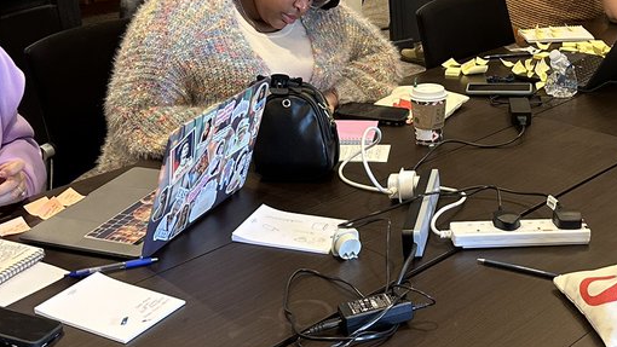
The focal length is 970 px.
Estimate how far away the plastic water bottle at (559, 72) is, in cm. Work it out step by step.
Opposite edges: (559, 50), (559, 99)
True span parallel to the image plane ~ 13.0 cm
Span in the image = 99 - 50 = 49 px
Distance = focal length * true span / span in the image = 970 * 13.0 / 49 = 257.3 cm
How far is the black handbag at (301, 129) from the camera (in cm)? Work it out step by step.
Opposite edges: (295, 78), (295, 182)
True span parallel to the image plane ~ 20.5 cm
Span in the image = 182 - 78 = 104 px
Distance = focal length * true span / span in the image = 970 * 20.5 / 104 = 191.2 cm
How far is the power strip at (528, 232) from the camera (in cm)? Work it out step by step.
Opposite edges: (449, 236), (590, 230)
True span parallel to the image plane ~ 24.7 cm
Span in the image = sqrt((590 - 449)**2 + (236 - 230)**2) = 141 px
Distance = focal length * true span / span in the image = 970 * 24.7 / 141 = 169.9 cm
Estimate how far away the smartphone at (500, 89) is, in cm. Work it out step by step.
Opposite edges: (466, 88), (535, 87)
True span parallel to the image plane ~ 18.0 cm
Span in the image = sqrt((535 - 466)**2 + (88 - 87)**2) = 69 px
Distance = focal length * true span / span in the image = 970 * 18.0 / 69 = 253.0 cm
